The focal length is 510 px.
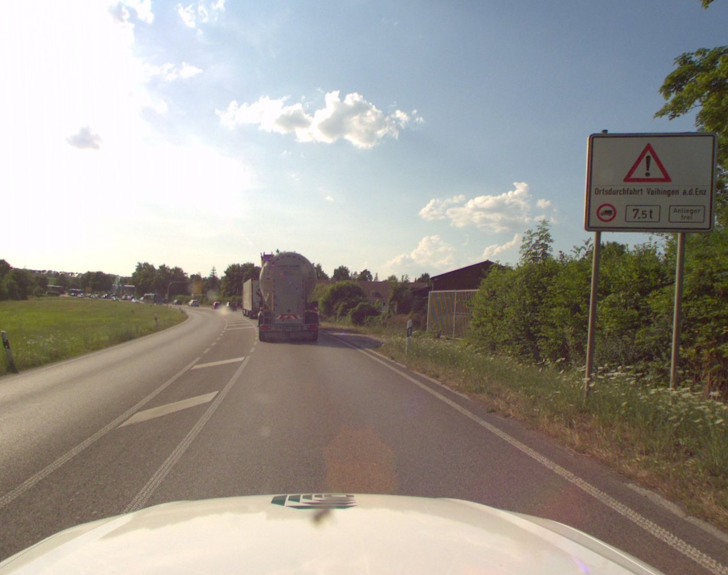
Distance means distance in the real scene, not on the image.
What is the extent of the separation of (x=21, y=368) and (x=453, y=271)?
176 feet

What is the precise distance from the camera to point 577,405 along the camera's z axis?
700 cm

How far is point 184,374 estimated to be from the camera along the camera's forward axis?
35.7 ft

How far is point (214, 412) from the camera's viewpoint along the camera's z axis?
275 inches

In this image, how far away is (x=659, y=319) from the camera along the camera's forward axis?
970 centimetres

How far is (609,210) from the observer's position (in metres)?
7.05

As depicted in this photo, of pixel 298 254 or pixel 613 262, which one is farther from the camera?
pixel 298 254

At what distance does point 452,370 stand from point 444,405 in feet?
11.2

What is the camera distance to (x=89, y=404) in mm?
7522

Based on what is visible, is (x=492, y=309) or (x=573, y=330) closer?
(x=573, y=330)

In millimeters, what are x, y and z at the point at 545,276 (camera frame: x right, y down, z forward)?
(4705, -273, 14199)

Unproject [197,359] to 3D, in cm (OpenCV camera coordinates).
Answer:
(-489, 206, 1415)

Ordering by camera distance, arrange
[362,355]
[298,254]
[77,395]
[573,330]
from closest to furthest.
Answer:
[77,395]
[573,330]
[362,355]
[298,254]

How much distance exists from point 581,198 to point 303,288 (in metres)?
15.0

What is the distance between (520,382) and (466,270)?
54.0 m

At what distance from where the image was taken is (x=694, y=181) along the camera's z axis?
23.1 ft

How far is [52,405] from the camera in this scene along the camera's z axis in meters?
7.51

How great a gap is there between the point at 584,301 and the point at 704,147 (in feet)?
18.0

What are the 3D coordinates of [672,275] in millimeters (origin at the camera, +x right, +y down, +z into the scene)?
(5316, -183, 9601)

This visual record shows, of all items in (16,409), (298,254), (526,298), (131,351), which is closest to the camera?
(16,409)

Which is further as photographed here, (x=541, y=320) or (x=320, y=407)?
(x=541, y=320)

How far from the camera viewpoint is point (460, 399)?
27.0ft

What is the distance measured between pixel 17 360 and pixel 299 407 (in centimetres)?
964
